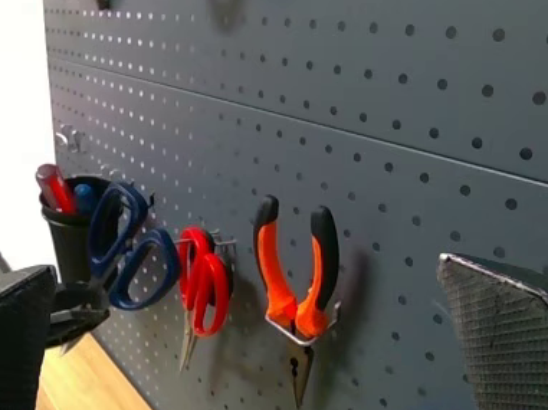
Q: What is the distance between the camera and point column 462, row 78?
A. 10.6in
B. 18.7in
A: A
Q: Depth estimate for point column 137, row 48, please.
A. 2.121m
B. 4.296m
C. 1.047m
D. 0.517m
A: D
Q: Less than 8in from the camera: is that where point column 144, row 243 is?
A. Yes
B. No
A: B
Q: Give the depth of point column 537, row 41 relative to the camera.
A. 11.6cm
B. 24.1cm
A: B
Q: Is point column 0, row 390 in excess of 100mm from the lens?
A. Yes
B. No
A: B
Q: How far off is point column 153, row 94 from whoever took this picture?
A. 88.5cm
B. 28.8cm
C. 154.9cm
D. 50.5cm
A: D
